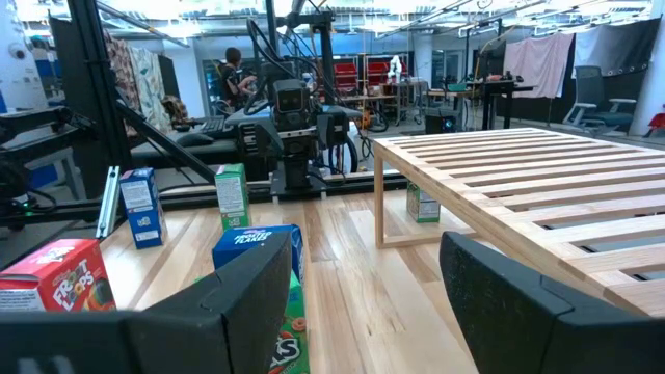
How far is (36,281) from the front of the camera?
253 mm

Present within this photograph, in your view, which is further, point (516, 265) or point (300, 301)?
point (300, 301)

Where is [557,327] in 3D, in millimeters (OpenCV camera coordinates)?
(38, 24, 57)

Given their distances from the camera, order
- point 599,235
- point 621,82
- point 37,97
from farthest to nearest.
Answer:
point 621,82, point 37,97, point 599,235

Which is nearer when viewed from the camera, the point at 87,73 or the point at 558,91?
the point at 87,73

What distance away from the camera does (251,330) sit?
0.236 feet

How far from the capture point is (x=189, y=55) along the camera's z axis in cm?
426.1

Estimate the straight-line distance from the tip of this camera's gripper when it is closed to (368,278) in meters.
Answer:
0.355

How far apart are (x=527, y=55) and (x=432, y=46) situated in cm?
141.3

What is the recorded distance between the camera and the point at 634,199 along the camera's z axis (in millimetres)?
232

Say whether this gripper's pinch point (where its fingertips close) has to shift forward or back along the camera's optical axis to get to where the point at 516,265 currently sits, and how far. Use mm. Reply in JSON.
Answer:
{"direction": "back", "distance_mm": 29}

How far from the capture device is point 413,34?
176.56 inches

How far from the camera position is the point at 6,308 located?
255 mm

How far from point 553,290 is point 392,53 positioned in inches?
193.24

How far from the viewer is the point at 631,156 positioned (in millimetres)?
338

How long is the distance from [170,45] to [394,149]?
4706mm

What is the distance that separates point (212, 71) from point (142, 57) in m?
0.915

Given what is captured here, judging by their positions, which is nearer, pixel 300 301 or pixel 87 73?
pixel 300 301

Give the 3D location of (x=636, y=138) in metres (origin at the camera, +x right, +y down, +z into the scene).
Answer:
(3.065, -0.516, 3.427)

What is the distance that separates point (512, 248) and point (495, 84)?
3727 mm

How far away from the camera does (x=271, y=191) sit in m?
0.753

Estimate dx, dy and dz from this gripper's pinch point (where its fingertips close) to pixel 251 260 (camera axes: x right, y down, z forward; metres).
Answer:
(-0.031, -0.001, -0.027)

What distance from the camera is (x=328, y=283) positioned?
1.456ft

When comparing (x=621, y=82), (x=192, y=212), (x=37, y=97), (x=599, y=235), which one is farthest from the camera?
(x=621, y=82)

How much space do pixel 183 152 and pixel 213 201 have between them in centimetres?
14.6

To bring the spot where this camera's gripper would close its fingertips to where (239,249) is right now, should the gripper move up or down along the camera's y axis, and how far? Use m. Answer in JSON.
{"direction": "down", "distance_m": 0.033}

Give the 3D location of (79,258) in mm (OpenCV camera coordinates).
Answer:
(-226, 61, 295)
